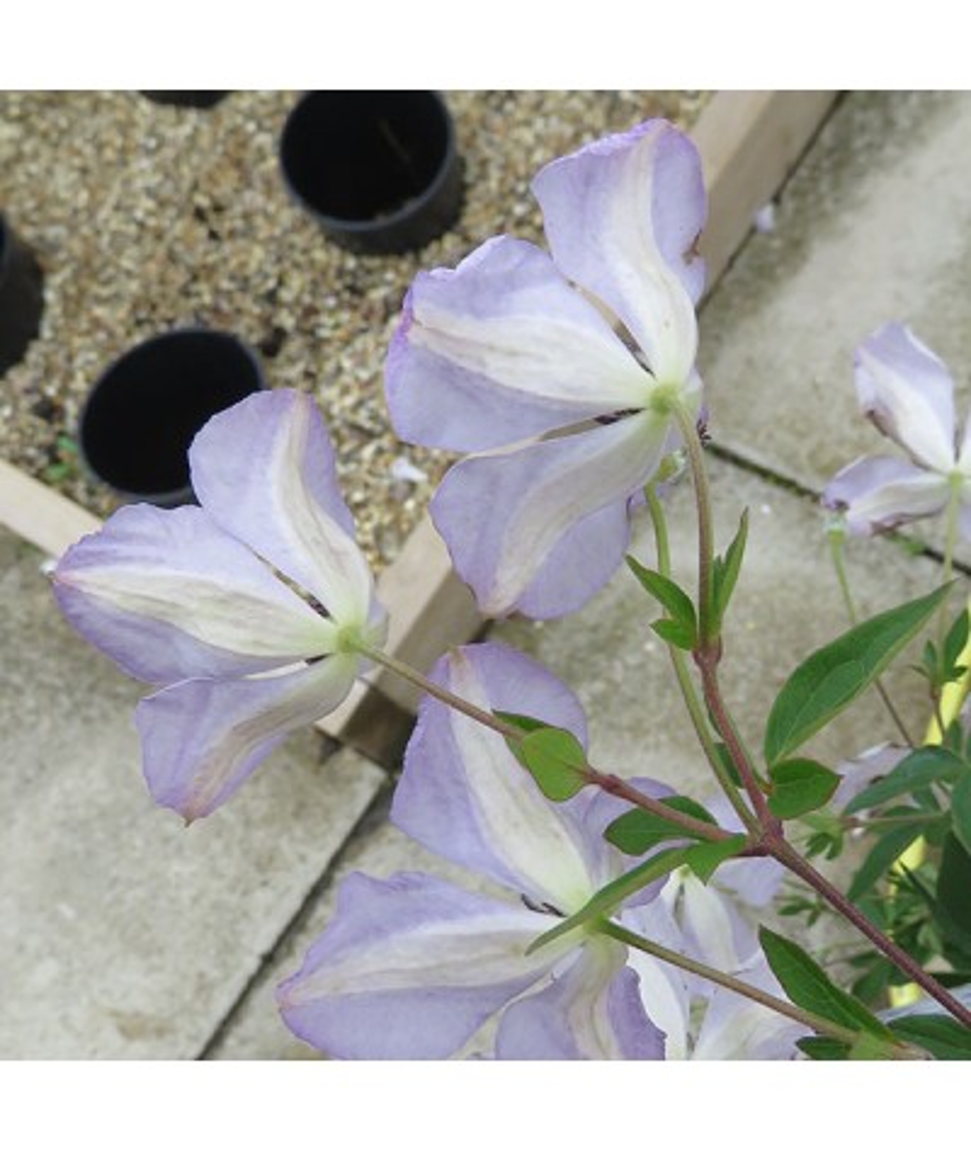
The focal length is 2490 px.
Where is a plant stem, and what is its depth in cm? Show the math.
Pixel: (520, 734)
Edges: (355, 646), (729, 836)
Size in pixels = sqrt((729 - 355)**2 + (836 - 646)**2) = 419 px
Physical size ~ 6.7 cm
Depth = focal length * physical size / size in pixels = 2490 * 6.7 / 419 = 39.8 cm
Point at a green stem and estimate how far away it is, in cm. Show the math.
Pixel: (712, 629)
Edges: (678, 406), (765, 828)
Size in pixels = sqrt((765 - 678)**2 + (828 - 406)**2) = 431 px
Physical size ~ 6.9 cm
Depth = focal length * physical size / size in pixels = 2490 * 6.9 / 431 = 39.9 cm
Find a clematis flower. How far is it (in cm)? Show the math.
Pixel: (557, 372)
Edges: (484, 610), (644, 125)
Size in pixels = sqrt((644 - 484)**2 + (610 - 125)**2) = 511 px
Physical size ~ 8.2 cm
Depth = focal length * physical size / size in pixels = 2490 * 8.2 / 511 = 40.0 cm
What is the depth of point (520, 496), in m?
0.406
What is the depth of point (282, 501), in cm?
41.4
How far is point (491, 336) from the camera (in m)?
0.396
